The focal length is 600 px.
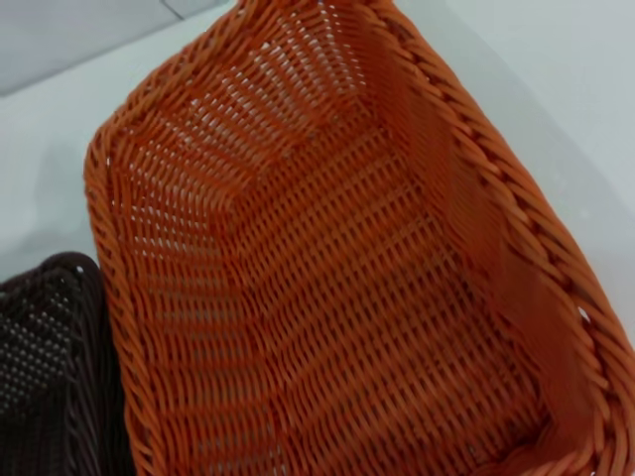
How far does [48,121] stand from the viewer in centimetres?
53.7

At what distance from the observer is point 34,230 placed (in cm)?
48.8

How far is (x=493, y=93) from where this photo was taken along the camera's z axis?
337 mm

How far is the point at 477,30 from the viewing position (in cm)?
35.8

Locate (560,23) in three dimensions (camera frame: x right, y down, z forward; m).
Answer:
(0.128, -0.118, 0.330)

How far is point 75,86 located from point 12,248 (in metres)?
0.152

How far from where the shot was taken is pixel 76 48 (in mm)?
517

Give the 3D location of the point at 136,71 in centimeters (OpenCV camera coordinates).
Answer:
(-15.5, -13.8, 50.0)

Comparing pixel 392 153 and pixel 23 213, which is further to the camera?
pixel 23 213

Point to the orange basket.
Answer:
(327,269)

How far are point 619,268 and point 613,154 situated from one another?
5.7 centimetres

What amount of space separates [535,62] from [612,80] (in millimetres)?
43

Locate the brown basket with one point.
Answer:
(40,368)

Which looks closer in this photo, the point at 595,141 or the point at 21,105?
the point at 595,141

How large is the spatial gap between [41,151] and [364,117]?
312mm

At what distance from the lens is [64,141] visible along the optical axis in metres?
0.514

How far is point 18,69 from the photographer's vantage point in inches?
21.40

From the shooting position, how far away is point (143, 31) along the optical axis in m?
0.494

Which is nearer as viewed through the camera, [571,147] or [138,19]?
[571,147]
